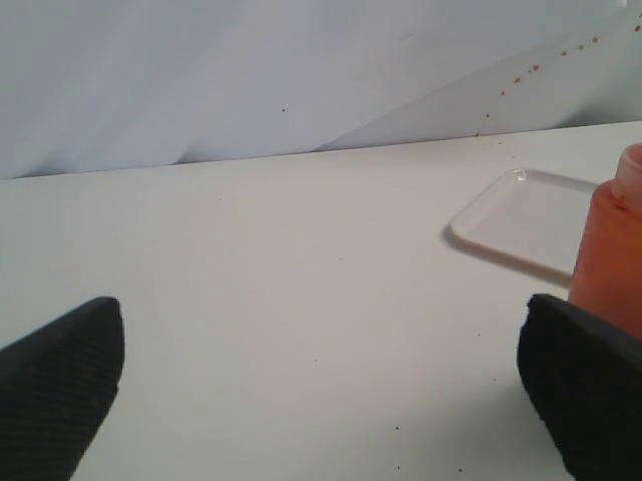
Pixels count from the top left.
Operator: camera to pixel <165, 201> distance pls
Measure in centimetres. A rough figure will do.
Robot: Its depth is about 62 centimetres.
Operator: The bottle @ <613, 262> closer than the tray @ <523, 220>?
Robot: yes
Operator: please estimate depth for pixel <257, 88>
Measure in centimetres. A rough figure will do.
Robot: Maybe 68 centimetres.
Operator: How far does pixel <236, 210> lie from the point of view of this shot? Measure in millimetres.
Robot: Estimated at 586 millimetres.
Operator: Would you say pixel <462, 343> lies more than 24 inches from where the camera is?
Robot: no
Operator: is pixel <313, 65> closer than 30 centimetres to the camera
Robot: no
